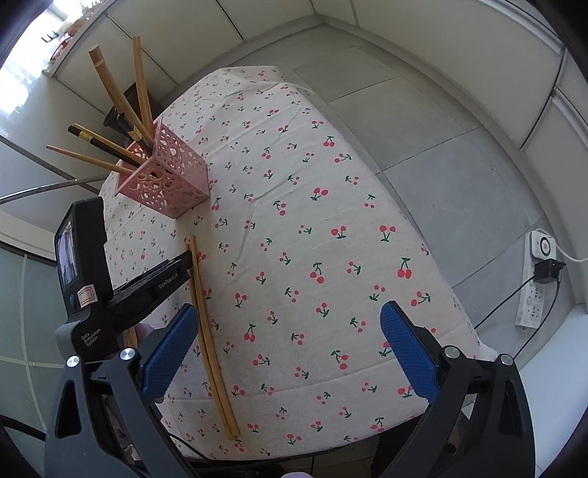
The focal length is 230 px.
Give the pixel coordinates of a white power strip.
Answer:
[530, 307]

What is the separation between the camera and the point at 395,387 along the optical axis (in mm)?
145

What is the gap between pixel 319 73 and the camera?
640 millimetres

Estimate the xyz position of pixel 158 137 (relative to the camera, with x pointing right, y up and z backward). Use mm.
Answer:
(-139, 112, -193)

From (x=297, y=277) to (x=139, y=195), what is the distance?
199 millimetres

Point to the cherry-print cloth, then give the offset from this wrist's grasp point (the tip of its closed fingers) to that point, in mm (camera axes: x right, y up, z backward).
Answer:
(312, 205), offset (21, 72, -87)

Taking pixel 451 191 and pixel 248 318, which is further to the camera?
pixel 451 191

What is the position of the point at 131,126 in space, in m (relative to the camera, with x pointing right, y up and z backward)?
(-0.124, 0.091, -0.126)

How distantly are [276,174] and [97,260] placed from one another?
194 millimetres

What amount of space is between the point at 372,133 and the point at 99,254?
594mm

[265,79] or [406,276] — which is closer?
[406,276]

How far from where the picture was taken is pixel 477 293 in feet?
1.090

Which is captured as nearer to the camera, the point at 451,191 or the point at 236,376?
the point at 236,376

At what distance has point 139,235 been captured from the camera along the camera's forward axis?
1.023ft

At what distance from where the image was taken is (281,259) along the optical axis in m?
0.213

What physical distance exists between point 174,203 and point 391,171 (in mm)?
444

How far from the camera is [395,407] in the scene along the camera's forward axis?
5.46 inches

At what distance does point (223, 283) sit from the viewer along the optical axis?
228 millimetres

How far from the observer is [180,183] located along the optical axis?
0.229m
